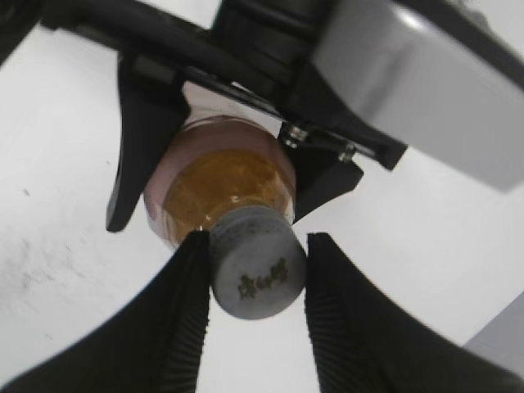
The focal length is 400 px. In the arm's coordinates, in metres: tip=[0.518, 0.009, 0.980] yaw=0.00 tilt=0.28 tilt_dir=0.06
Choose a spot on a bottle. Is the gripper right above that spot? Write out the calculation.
Bottle: pixel (223, 180)
Spot straight below the gripper: (260, 265)
Offset right in the picture: about -0.006 m
Offset up in the picture: about 0.020 m
Picture right, in the arm's axes = (cos(yaw), sin(yaw)) = (cos(0.00), sin(0.00)) = (1.000, 0.000)
Picture up, in the arm's axes = (-sin(yaw), cos(yaw)) = (0.000, 1.000)
Move = offset right * picture right + offset up * picture up = -0.006 * (1.000, 0.000) + 0.020 * (0.000, 1.000) = (-0.006, 0.020) m
Goal = tip + move = (0.518, 0.009) + (-0.006, 0.020) = (0.512, 0.029) m
Length of the move = sqrt((-0.006)^2 + 0.020^2) = 0.021 m
Lined up (within 0.02 m)? 0.021 >= 0.02, so no
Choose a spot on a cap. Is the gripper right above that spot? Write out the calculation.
Cap: pixel (259, 264)
Spot straight below the gripper: (260, 265)
Offset right in the picture: about -0.004 m
Offset up in the picture: about 0.010 m
Picture right, in the arm's axes = (cos(yaw), sin(yaw)) = (cos(0.00), sin(0.00)) = (1.000, 0.000)
Picture up, in the arm's axes = (-sin(yaw), cos(yaw)) = (0.000, 1.000)
Move = offset right * picture right + offset up * picture up = -0.004 * (1.000, 0.000) + 0.010 * (0.000, 1.000) = (-0.004, 0.010) m
Goal = tip + move = (0.518, 0.009) + (-0.004, 0.010) = (0.514, 0.019) m
Length of the move = sqrt((-0.004)^2 + 0.010^2) = 0.011 m
Lined up (within 0.02 m)? 0.011 < 0.02, so yes
